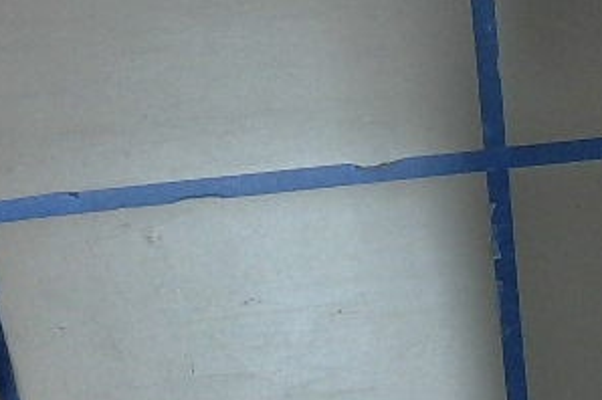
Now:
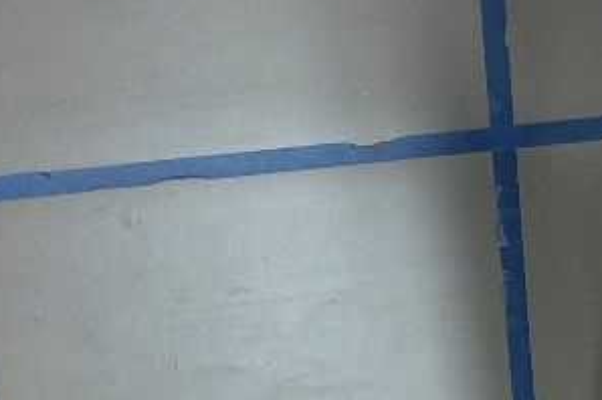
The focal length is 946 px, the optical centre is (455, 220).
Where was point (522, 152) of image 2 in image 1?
[514, 172]
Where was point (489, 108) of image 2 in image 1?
[483, 131]
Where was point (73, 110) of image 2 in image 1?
[100, 134]
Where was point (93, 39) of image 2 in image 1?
[119, 69]
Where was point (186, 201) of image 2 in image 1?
[204, 218]
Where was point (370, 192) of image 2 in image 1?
[374, 210]
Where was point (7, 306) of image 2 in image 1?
[36, 316]
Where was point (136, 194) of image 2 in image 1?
[157, 213]
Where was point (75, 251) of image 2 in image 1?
[100, 265]
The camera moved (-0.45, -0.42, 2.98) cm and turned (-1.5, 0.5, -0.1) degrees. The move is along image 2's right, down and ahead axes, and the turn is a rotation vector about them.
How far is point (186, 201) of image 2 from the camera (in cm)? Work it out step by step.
In image 1: (204, 218)
Lens distortion: small
Corrected for the turn = (204, 218) rotated by (1.5, -0.5, 0.1) degrees = (195, 193)
Parallax in x = 195 - 186 = 9 px, too small to triangulate
Estimated depth ~ 39.1 cm
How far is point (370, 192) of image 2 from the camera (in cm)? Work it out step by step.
In image 1: (374, 210)
Lens distortion: small
Corrected for the turn = (374, 210) rotated by (1.5, -0.5, 0.1) degrees = (366, 185)
Parallax in y = 185 - 192 = -7 px, too small to triangulate
Estimated depth ~ 39.1 cm
